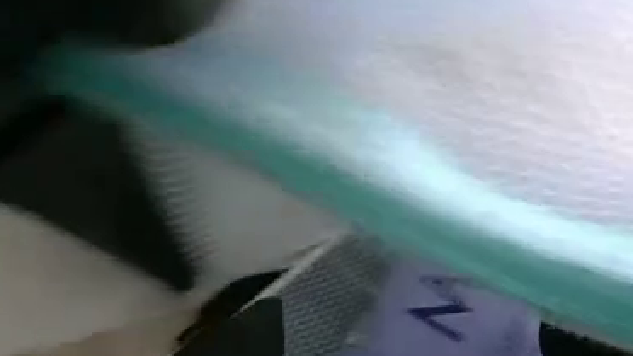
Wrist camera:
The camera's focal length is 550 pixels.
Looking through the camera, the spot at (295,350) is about 5.7 inches away.
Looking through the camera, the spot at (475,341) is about 5.3 inches away.
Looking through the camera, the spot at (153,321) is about 6.3 inches away.
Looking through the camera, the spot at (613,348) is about 2.9 inches away.
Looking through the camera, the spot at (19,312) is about 6.5 inches away.
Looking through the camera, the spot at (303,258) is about 6.2 inches away.
